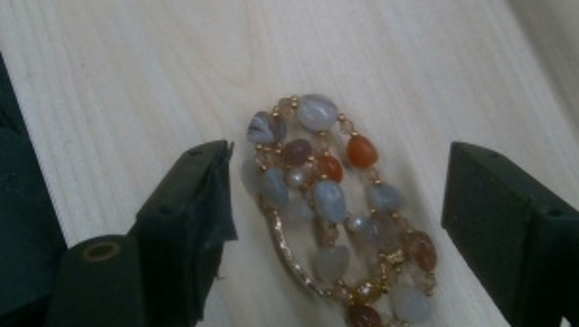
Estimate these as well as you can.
Q1. What's the difference between how far the spot at pixel <2, 293> is and how far the spot at pixel <206, 306> is from the camera?
A1. 6 cm

Q2. Does the spot at pixel <266, 2> appear closer to the camera than the spot at pixel <174, 195> in this picture? Return a boolean.
A2. false

Q3. Work out how far the spot at pixel <202, 306> is from the camera's viewpoint.
A3. 7 cm

Q4. Give me the depth of the spot at pixel <139, 47>.
A4. 12 cm

